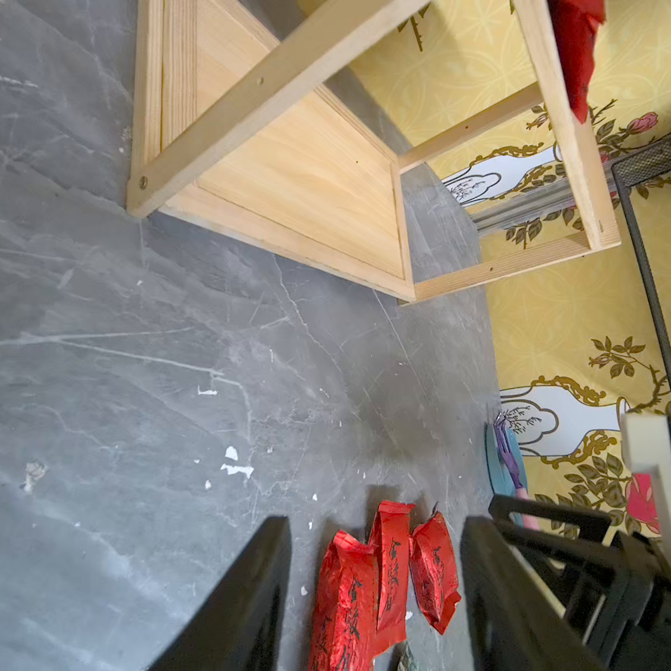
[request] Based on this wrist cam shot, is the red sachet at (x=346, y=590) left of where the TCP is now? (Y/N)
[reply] Y.
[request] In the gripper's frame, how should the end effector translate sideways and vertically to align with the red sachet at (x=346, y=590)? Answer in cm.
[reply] left 2, down 18
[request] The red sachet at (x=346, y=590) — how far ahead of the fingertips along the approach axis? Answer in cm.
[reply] 9
